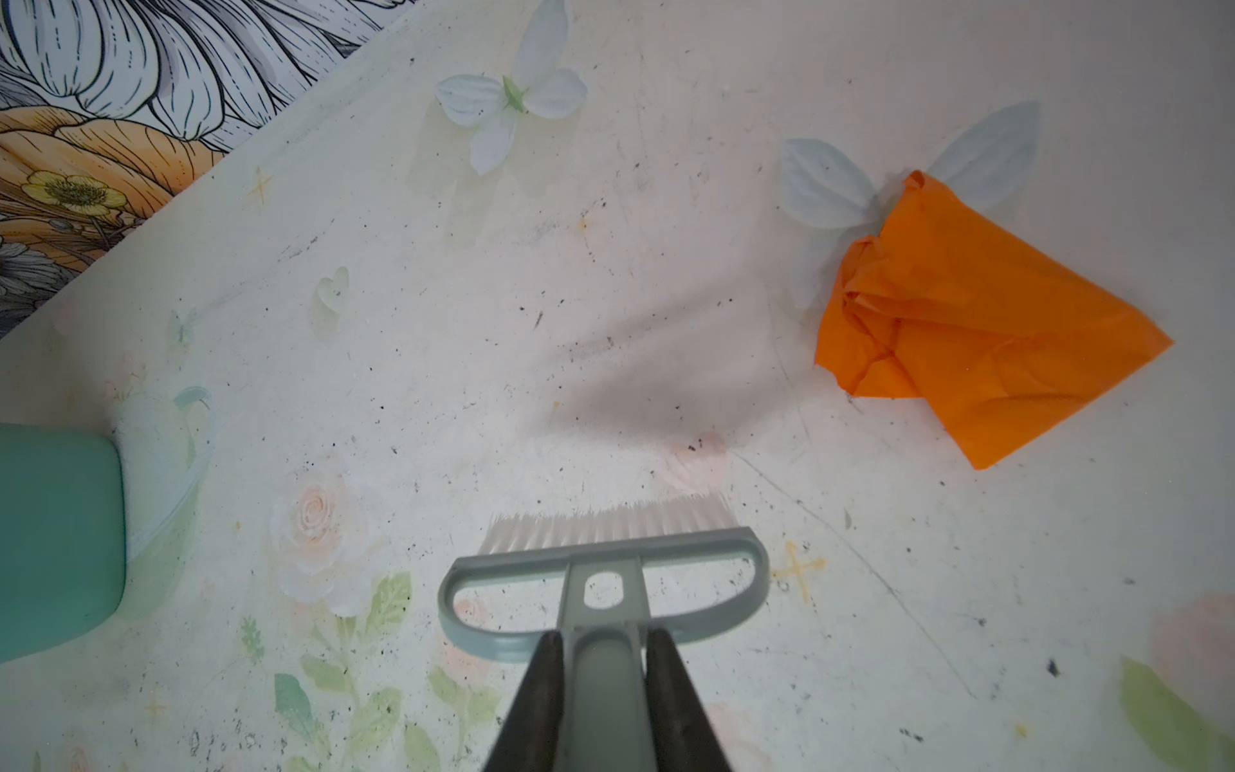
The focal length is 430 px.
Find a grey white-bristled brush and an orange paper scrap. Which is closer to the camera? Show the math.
Grey white-bristled brush: pixel (611, 639), depth ≈ 8.9 cm
Orange paper scrap: pixel (958, 320), depth ≈ 17.0 cm
Compare the depths: 8.9 < 17.0
Closer: grey white-bristled brush
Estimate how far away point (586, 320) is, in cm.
25.3
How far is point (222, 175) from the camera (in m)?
0.392
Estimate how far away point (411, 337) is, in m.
0.300
